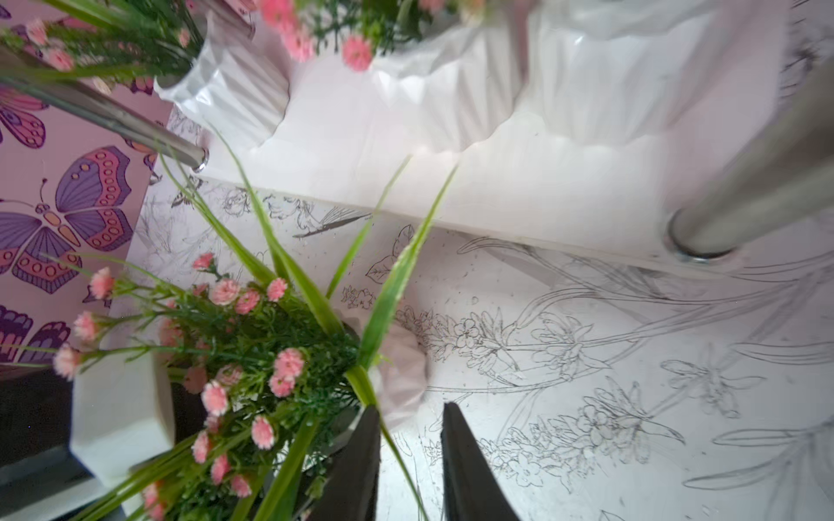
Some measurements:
From the hand's current position, the white pot near 230,93 is to the left.
From the hand's current position, the metal leg near 713,223 is to the right.
The along-axis distance from the fingertips to the white pot near 230,93 works out to 0.234 m.
Looking down the gripper's axis, the fingertips are behind the metal leg near 713,223 by 0.052 m.
